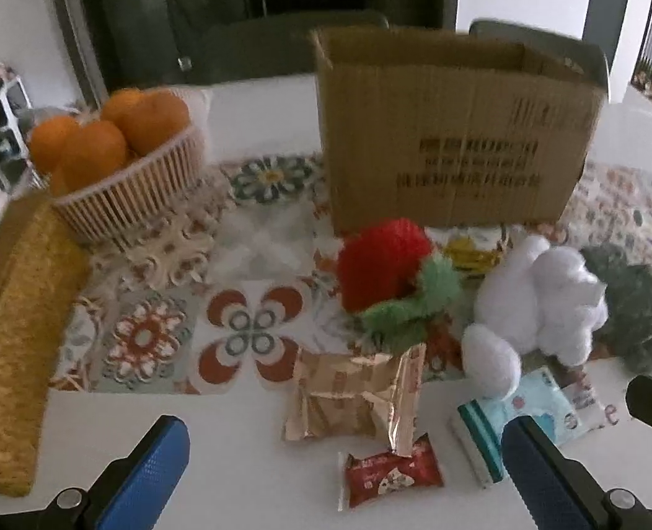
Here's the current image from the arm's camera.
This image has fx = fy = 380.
Question: I'm checking: the surface at column 563, row 164 further than 0.6 m from the camera? Reply YES or NO.
Answer: NO

Question: I'm checking: the surface at column 141, row 173 further than 0.2 m from the camera? Reply YES or NO.
Answer: YES

Question: I'm checking: the surface at column 620, row 268 further than 0.4 m from the camera? Reply YES or NO.
Answer: NO

Question: I'm checking: the surface at column 339, row 186 further than 0.62 m from the camera? Reply YES or NO.
Answer: NO

Question: I'm checking: the surface at column 424, row 209 further than 0.7 m from the camera? Reply YES or NO.
Answer: NO

Question: I'm checking: the surface at column 235, row 455 further than 0.28 m from the camera? Reply YES or NO.
Answer: NO

Question: Find the depth of the surface at column 89, row 67. Use m.
Answer: approx. 1.271 m

